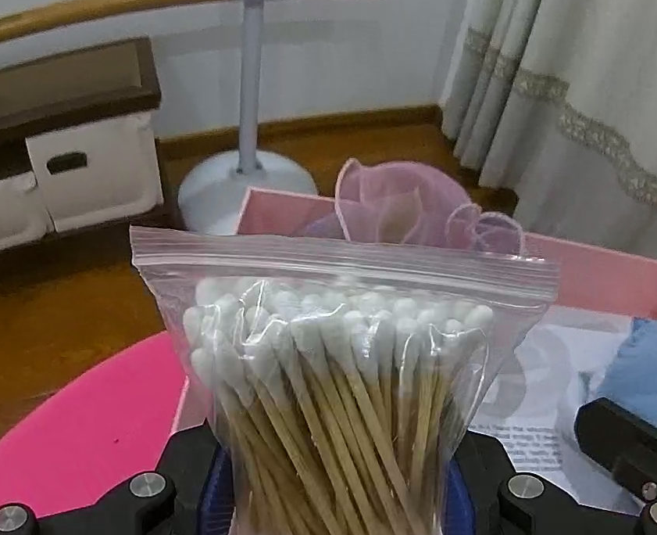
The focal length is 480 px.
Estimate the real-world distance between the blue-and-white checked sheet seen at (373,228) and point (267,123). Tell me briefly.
I can't spot any blue-and-white checked sheet.
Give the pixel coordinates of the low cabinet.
(16,184)
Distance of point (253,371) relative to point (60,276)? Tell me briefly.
They're about 128.1 cm apart.
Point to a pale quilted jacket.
I can't answer that: there isn't a pale quilted jacket in the photo.
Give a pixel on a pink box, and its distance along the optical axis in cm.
(626,271), 26.5 cm
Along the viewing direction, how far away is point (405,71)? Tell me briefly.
Depth: 161.9 cm.
